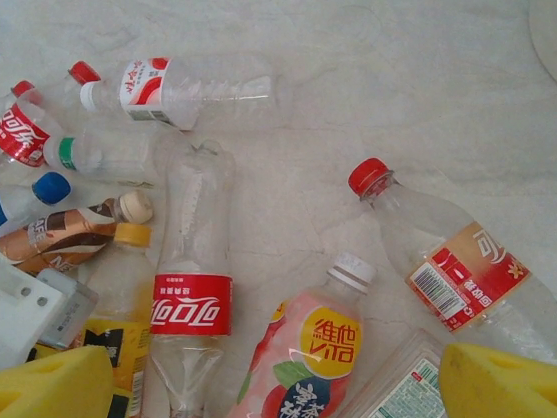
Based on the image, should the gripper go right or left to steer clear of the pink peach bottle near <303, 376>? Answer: left
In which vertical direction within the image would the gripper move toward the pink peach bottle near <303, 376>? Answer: down
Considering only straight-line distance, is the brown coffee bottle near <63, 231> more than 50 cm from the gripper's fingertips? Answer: no
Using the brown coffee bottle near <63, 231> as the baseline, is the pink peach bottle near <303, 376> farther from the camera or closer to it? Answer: closer
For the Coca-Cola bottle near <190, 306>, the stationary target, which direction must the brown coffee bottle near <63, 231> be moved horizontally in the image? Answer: right
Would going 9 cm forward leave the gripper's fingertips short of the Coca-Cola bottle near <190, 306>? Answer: yes
